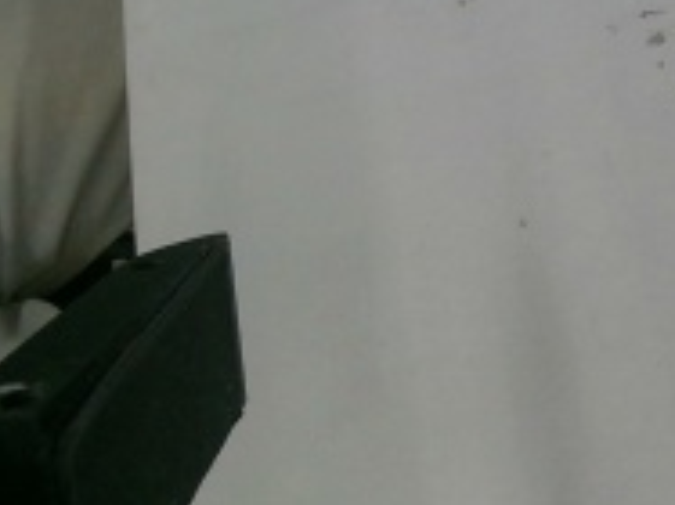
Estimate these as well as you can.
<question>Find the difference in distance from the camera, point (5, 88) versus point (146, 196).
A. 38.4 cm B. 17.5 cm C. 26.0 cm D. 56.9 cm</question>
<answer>B.</answer>
